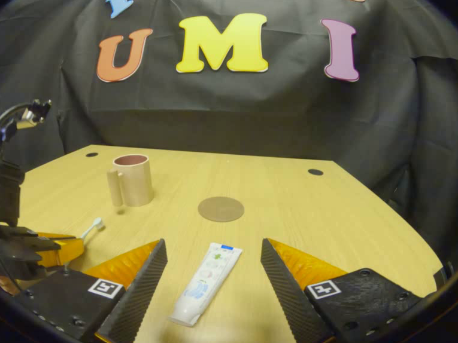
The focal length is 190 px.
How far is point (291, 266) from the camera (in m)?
0.099
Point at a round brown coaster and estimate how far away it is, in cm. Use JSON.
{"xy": [220, 210], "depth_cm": 38.4}
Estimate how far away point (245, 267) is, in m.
0.233
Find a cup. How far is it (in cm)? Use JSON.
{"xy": [132, 180], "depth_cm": 35.2}
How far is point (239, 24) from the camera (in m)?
0.581
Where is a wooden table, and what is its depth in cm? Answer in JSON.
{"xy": [288, 220], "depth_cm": 34.3}
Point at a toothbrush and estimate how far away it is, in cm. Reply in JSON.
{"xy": [96, 223], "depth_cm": 27.6}
